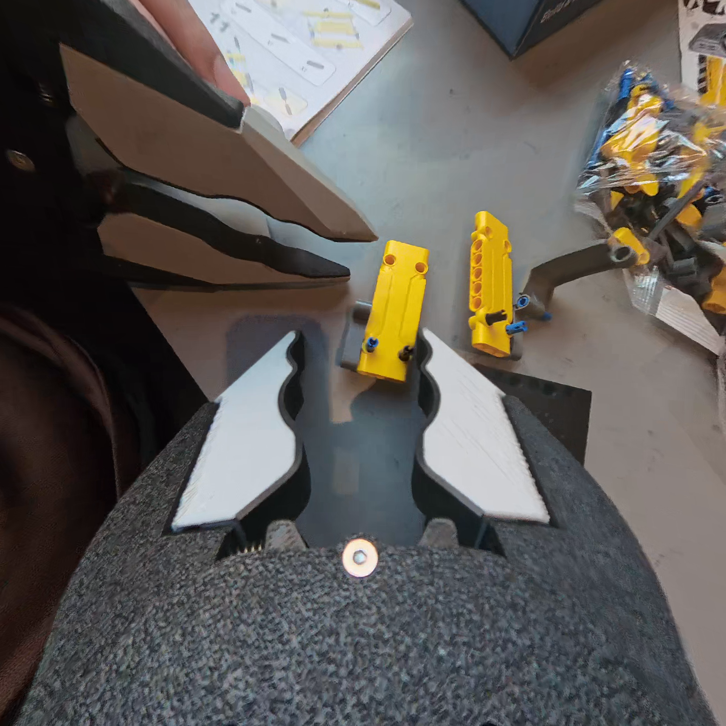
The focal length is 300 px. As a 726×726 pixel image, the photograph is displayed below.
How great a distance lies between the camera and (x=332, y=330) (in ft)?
0.52

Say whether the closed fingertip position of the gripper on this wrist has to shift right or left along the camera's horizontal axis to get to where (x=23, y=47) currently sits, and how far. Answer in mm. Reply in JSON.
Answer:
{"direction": "left", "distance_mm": 81}

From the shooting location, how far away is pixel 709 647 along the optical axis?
15.1cm

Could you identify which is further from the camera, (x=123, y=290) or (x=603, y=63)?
(x=123, y=290)

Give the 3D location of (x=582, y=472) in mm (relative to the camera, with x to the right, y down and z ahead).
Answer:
(52, 26, 72)

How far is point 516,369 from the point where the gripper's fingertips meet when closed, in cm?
8.5

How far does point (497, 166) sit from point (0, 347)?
319mm

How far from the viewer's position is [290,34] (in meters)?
0.17

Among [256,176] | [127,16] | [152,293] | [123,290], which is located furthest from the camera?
[123,290]

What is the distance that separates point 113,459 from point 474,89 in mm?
326

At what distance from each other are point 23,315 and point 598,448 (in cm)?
38.0

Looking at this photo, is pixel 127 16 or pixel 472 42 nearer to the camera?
pixel 127 16

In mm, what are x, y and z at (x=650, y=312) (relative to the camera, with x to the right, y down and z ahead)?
(157, -28, 167)

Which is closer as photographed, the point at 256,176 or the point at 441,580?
the point at 441,580

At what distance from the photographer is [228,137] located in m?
0.09

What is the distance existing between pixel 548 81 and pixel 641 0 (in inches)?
3.84

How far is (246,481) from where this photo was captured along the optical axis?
0.224 ft

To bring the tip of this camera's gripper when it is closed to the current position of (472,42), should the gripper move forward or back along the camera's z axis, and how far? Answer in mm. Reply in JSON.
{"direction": "forward", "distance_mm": 34}

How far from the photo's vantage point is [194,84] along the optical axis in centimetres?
8.1

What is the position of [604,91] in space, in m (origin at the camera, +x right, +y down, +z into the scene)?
(0.151, -0.170, 0.191)

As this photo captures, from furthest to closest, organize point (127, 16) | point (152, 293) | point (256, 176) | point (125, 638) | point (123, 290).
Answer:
point (123, 290) → point (152, 293) → point (256, 176) → point (127, 16) → point (125, 638)

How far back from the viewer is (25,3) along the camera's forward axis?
0.221 ft

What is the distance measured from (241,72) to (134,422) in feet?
0.76

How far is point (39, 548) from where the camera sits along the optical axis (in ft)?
0.51

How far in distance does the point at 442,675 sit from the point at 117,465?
0.763ft

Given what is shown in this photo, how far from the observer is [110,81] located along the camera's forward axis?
79mm

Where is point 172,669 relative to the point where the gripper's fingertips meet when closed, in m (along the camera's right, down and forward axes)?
(-0.025, 0.054, -0.113)
